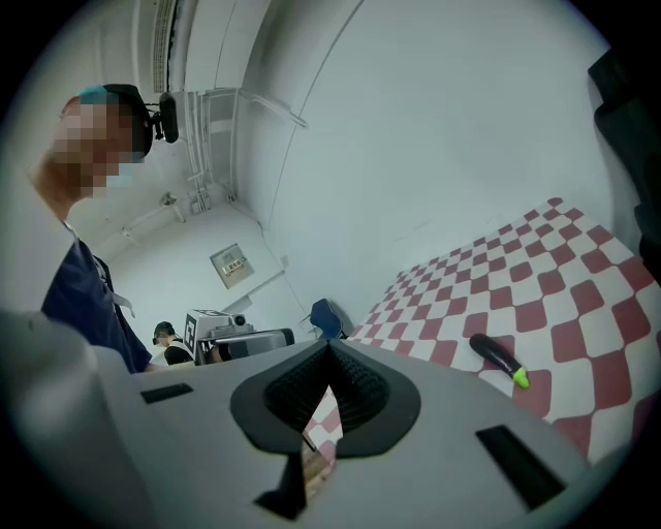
- what is distance of the point at (x=391, y=157) to the camera
I need it in cm. No need to be exact.
- 71 cm
- whats closer to the camera the point at (x=406, y=189) or the point at (x=283, y=136)
- the point at (x=406, y=189)
- Looking at this photo, what's the depth of the point at (x=223, y=285)? I need it in cm. No need to be exact.
- 193 cm
- how far is it the point at (x=406, y=189) to the point at (x=223, y=285)
I need it in cm. No need to be exact.
- 236 cm
- Please report the distance between the lens and the point at (x=369, y=216). I need it in cm. No need to be exact.
- 102 cm
- What distance separates the point at (x=370, y=235) from the point at (x=283, y=136)? I need it in cm. No need to be exact.
- 113 cm
- What distance separates the point at (x=313, y=263) from the camera? I need it in cm. No need to be exact.
- 184 cm
- How far would I have to move to get from the point at (x=313, y=263) to the point at (x=391, y=157) in a straight line? I need it in cm. No need to be exact.
- 137 cm
